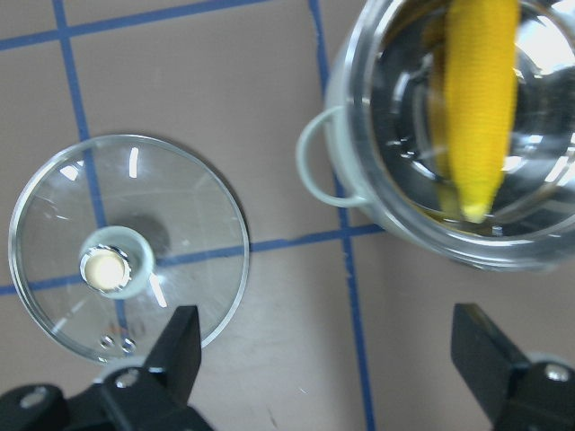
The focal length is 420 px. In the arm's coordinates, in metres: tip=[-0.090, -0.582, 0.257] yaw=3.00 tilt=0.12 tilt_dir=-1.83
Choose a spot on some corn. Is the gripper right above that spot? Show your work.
Corn: pixel (480, 85)
Spot straight below the gripper: (309, 231)
Error right in the image: about 0.126 m
Error up in the image: about 0.117 m
Image right, in the arm's axes = (cos(yaw), sin(yaw)) = (cos(3.00), sin(3.00)) = (-0.990, 0.141)
Image up, in the arm's axes = (-sin(yaw), cos(yaw)) = (-0.141, -0.990)
Move = error right * image right + error up * image up = 0.126 * (-0.990, 0.141) + 0.117 * (-0.141, -0.990) = (-0.141, -0.098) m
Target = tip + move = (-0.090, -0.582) + (-0.141, -0.098) = (-0.231, -0.680) m
Distance to move = sqrt((-0.141)^2 + (-0.098)^2) = 0.172 m
Lined up (within 0.02 m)? 0.172 >= 0.02, so no
